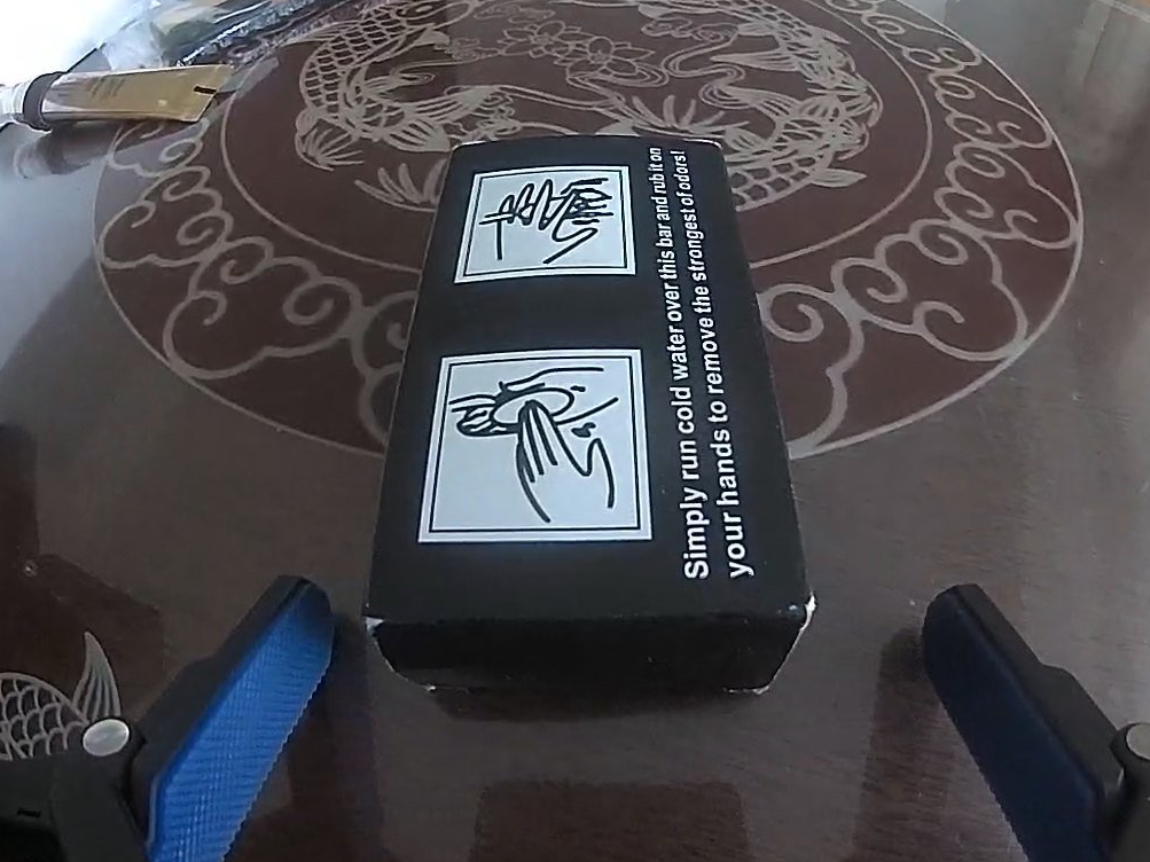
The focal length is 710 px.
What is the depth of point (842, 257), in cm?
17.2
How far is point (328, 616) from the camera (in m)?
0.110
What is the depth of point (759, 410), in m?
0.101
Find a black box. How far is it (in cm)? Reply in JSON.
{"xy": [587, 389], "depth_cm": 10.2}
